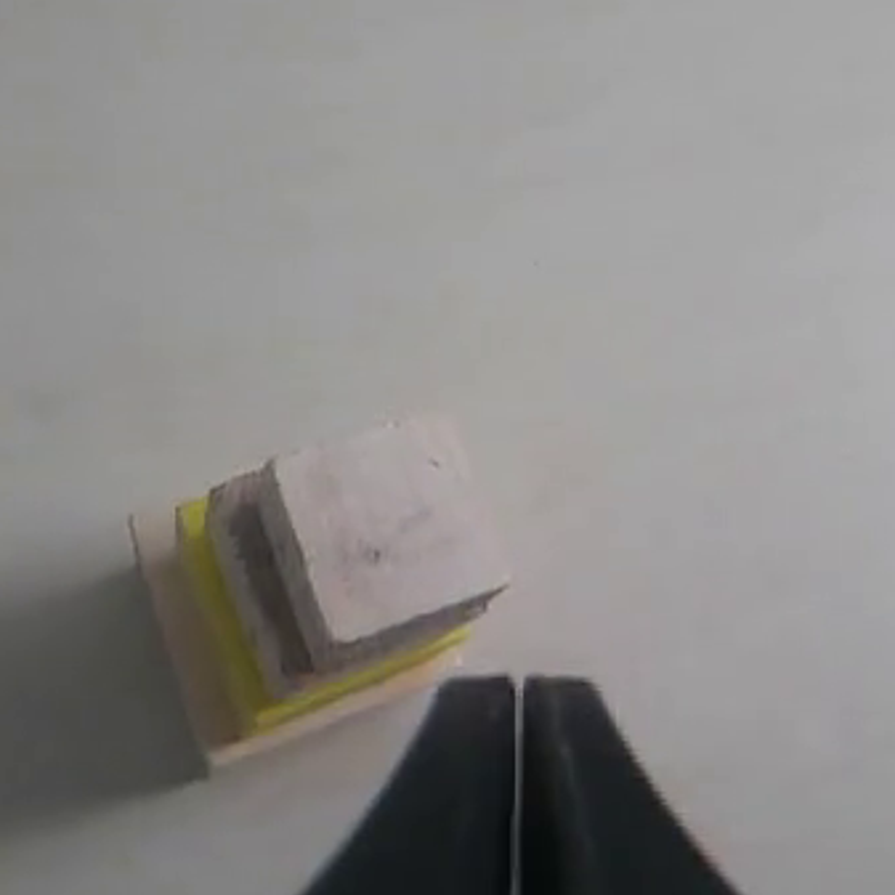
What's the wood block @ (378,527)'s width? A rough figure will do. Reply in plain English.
4 centimeters or so.
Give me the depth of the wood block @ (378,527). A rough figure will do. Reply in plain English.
Looks like 26 centimeters.
